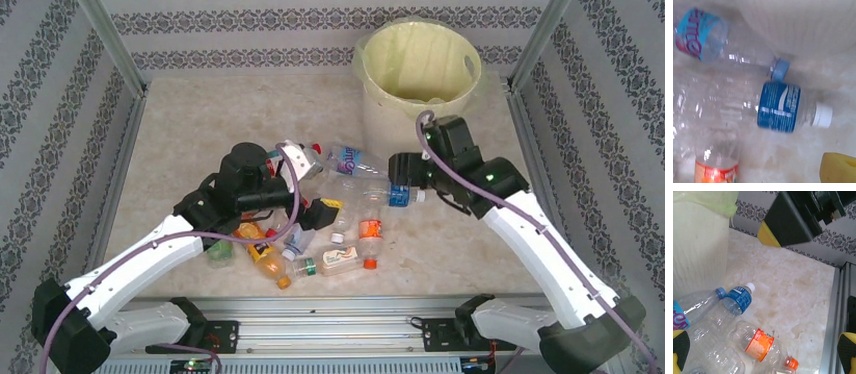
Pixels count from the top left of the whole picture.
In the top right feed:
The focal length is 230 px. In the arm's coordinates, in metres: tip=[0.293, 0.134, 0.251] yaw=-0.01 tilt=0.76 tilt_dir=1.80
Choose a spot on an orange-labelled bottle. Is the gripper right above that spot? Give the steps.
Orange-labelled bottle: at (716, 179)
Where the gripper would land: (774, 150)
Offset right in the picture ~ -0.068 m
Offset up in the picture ~ -0.033 m
Picture right, in the arm's axes = (cos(yaw), sin(yaw)) = (cos(-0.01), sin(-0.01)) = (1.000, -0.010)
Picture up, in the arm's axes = (-sin(yaw), cos(yaw)) = (0.010, 1.000)
Move = offset right * picture right + offset up * picture up = -0.068 * (1.000, -0.010) + (-0.033) * (0.010, 1.000) = (-0.068, -0.032) m
Goal = tip + move = (0.293, 0.134) + (-0.068, -0.032) = (0.225, 0.102) m
Distance to move = sqrt((-0.068)**2 + (-0.032)**2) = 0.075 m
Lined up (within 0.02 m)? 0.075 >= 0.02, so no
